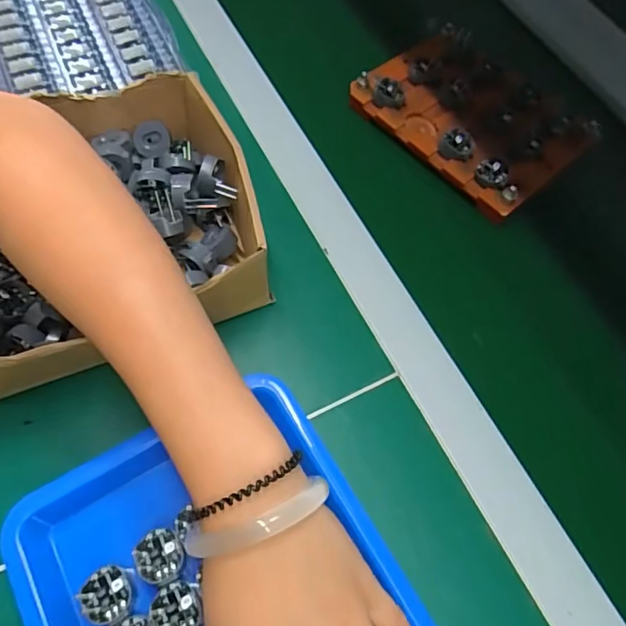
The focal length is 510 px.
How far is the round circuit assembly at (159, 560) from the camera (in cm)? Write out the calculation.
Edges: (158, 528), (158, 586)
Real size ≈ 3.2 cm
Size in the image = 586 − 528 = 58 px
Depth = focal length × real size / size in the image = 510 × 3.2 / 58 = 28.1 cm
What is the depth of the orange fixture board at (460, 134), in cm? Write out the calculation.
Edges: (397, 55), (551, 181)
Real size ≈ 18.1 cm
Size in the image = √((551 − 397)² + (181 − 55)²) = 199 px
Depth = focal length × real size / size in the image = 510 × 18.1 / 199 = 46.4 cm
